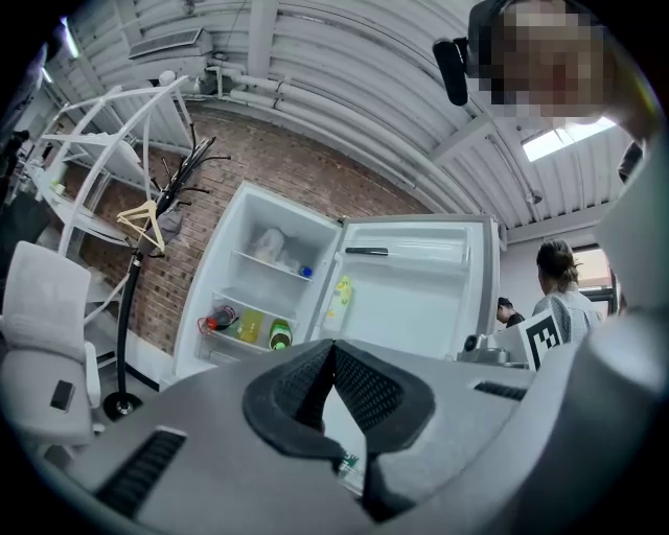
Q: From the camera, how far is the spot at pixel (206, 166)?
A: about 99.9 centimetres
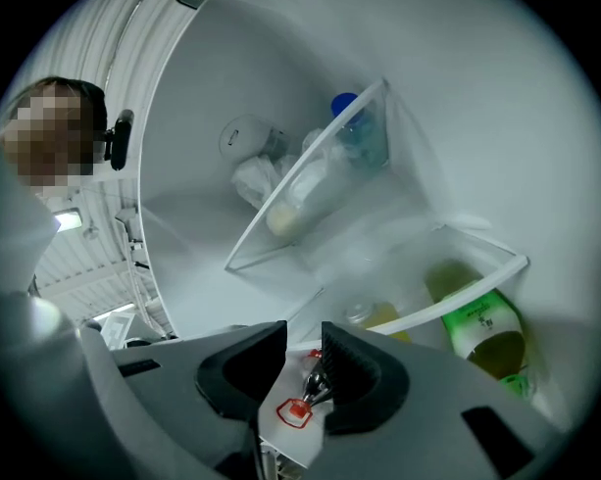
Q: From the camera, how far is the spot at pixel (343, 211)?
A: about 43.3 centimetres
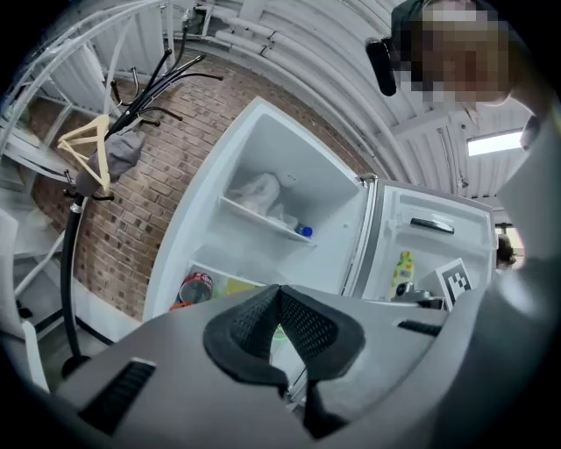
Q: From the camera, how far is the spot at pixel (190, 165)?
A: about 69.0 centimetres
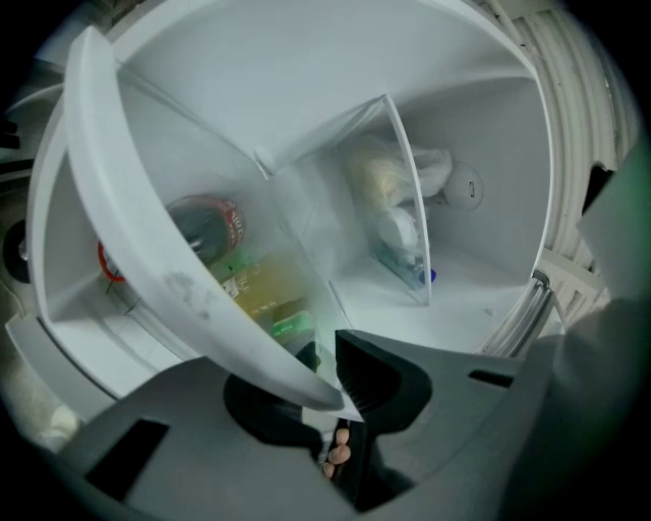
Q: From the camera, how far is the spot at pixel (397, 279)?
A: about 43.1 centimetres
